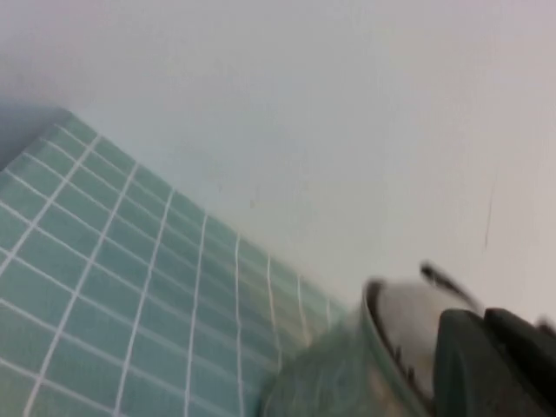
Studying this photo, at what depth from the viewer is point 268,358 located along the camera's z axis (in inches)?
18.38

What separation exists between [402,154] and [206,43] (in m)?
0.248

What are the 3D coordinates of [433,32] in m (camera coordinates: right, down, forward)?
(0.161, -0.185, 0.535)

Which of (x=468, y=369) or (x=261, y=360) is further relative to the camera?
(x=261, y=360)

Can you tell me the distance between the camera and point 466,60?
0.549m

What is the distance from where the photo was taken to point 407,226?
646 millimetres

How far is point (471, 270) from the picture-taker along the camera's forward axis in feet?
2.246

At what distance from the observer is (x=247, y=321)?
1.601ft

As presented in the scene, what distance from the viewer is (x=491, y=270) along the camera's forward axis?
685 millimetres

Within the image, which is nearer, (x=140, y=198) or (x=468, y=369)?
(x=468, y=369)

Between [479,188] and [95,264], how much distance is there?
448mm

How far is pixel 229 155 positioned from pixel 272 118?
63mm

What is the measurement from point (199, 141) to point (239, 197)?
82 mm

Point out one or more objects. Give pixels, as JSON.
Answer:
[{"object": "blurred pot", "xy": [401, 324]}]

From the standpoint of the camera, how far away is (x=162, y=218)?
517 millimetres

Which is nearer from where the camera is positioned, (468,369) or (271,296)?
(468,369)

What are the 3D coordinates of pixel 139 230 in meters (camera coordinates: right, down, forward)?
(-0.120, 0.013, 0.466)

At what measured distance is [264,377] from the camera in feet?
1.440
